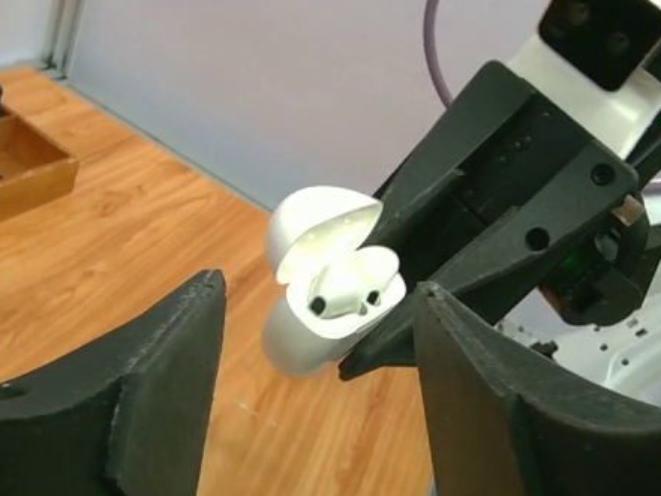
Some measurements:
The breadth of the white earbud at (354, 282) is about 1.5 cm.
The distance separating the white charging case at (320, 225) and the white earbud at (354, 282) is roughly 1.7 cm.
